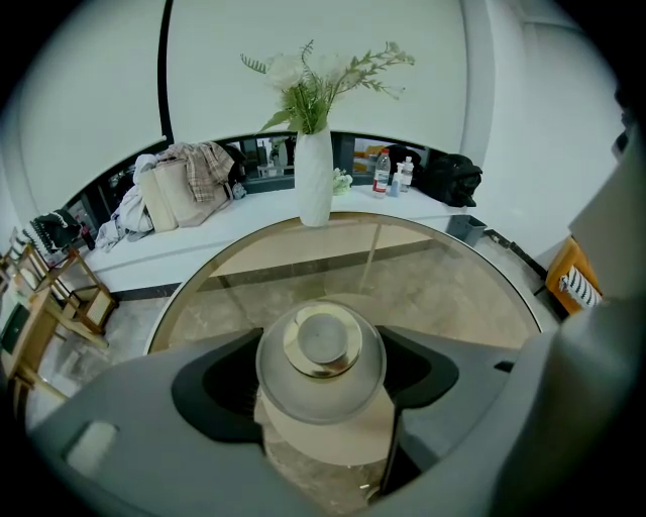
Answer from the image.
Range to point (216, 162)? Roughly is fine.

roughly 478 mm

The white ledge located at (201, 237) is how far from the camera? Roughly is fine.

roughly 539 mm

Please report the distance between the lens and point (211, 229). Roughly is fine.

roughly 534 mm

